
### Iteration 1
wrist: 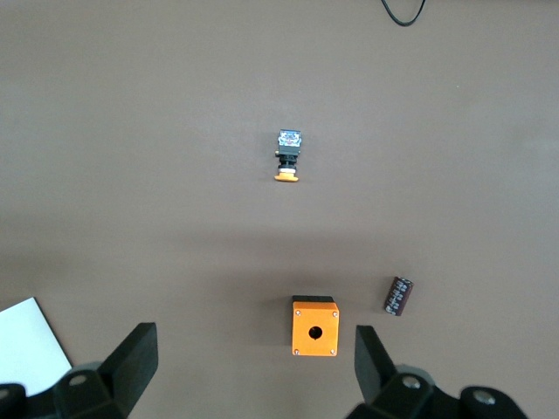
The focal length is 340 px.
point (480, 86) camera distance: 56cm

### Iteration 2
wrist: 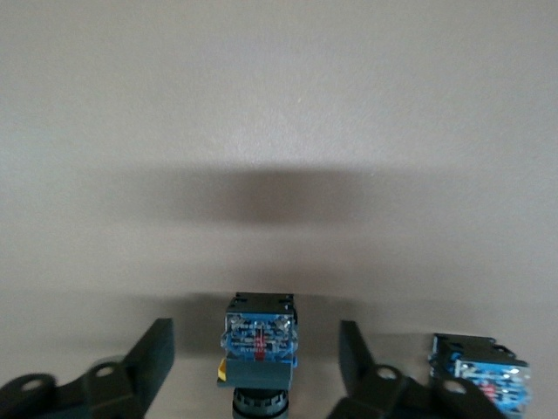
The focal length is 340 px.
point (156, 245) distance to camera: 19cm
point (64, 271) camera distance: 19cm

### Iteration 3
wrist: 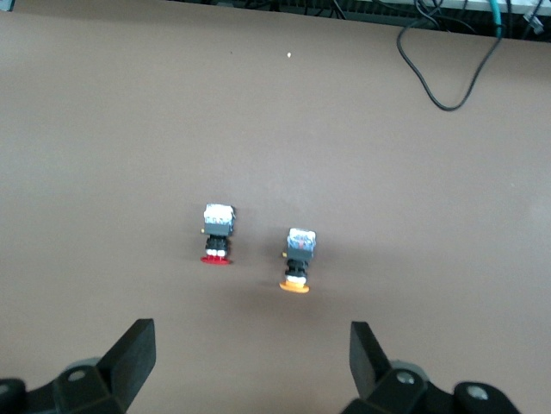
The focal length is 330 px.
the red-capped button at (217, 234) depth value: 43cm
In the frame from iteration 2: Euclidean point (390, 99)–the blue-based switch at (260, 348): 14cm
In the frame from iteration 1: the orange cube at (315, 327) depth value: 55cm
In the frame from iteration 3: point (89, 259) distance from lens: 46cm
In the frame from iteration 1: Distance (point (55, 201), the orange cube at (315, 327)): 48cm
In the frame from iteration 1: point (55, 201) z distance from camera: 57cm
